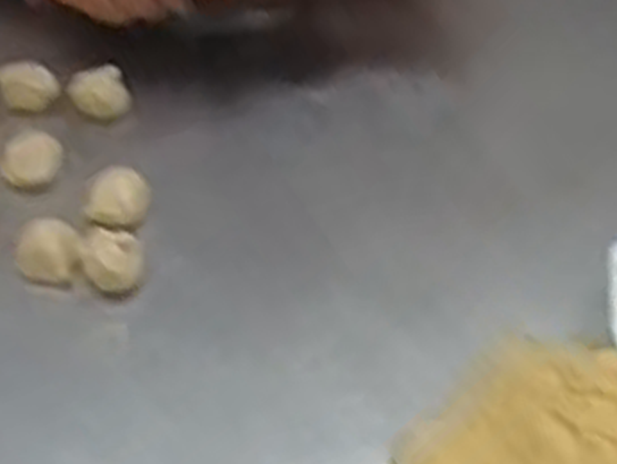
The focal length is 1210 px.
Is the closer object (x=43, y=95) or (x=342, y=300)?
(x=342, y=300)

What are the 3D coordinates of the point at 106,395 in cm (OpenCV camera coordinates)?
(-10.9, 8.8, 66.1)

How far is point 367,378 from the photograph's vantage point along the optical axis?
661mm

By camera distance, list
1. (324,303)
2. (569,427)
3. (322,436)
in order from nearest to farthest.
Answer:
(569,427) → (322,436) → (324,303)

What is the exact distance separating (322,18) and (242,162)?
0.446 ft

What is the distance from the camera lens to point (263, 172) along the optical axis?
0.770 m

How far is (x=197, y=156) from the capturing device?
0.779 meters

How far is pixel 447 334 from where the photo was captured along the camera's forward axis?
0.670m

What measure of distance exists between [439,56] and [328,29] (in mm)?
83

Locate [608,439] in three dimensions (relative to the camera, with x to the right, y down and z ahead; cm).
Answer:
(14.2, 9.8, 55.9)

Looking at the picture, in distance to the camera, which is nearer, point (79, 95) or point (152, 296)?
point (152, 296)

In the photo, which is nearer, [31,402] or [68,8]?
[31,402]

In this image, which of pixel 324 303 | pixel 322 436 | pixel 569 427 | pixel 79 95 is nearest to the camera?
pixel 569 427

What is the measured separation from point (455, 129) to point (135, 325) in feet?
0.817

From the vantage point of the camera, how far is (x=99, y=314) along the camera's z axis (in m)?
0.692

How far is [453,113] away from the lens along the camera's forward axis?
0.804 meters

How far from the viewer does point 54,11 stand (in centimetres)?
83.1

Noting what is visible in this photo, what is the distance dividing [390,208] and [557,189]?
103 mm

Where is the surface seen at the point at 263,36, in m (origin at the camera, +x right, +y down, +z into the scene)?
(-0.030, -0.135, 0.849)

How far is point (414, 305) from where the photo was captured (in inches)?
27.29

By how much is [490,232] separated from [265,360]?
0.509 feet

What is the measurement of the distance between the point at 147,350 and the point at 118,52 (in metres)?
0.246

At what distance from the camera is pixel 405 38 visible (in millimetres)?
860
